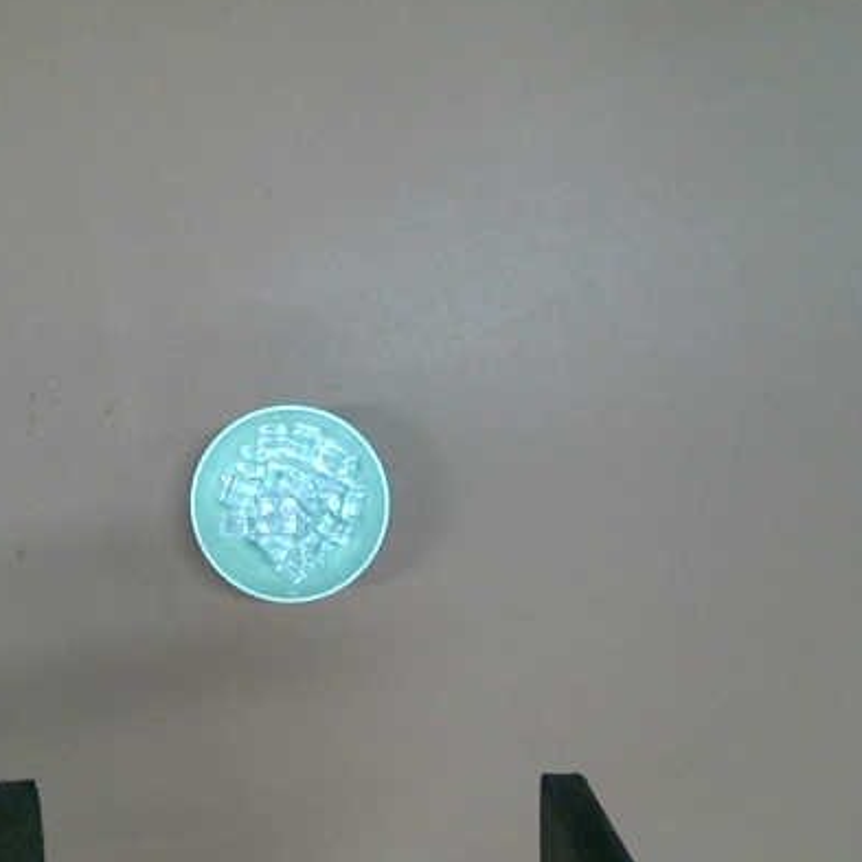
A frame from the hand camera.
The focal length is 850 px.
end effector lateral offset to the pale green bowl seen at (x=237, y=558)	Left: 6.2 centimetres.
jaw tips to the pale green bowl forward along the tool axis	43.3 centimetres.
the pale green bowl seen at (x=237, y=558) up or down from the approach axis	Down.
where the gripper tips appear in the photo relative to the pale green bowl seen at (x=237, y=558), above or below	Below.
